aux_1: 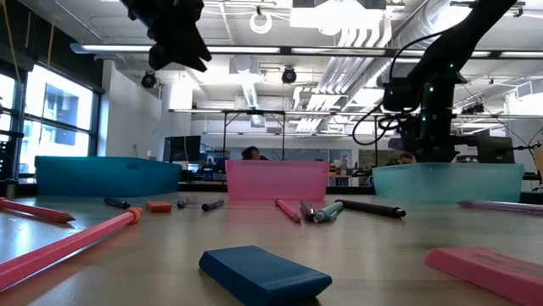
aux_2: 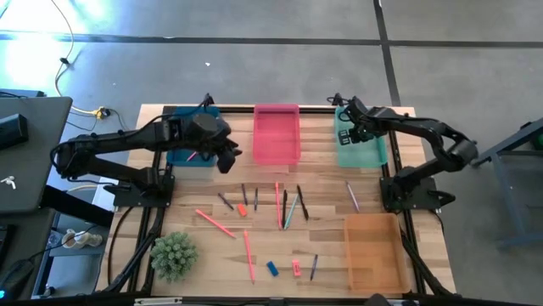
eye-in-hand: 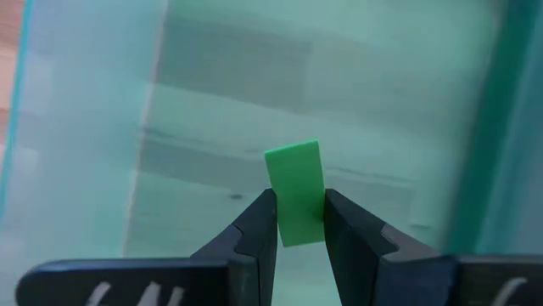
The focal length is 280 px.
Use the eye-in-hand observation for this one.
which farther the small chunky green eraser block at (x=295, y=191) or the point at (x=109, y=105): The point at (x=109, y=105).
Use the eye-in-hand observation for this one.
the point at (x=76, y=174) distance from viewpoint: 0.136 m.
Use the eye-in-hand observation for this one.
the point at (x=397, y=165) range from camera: 0.151 m.
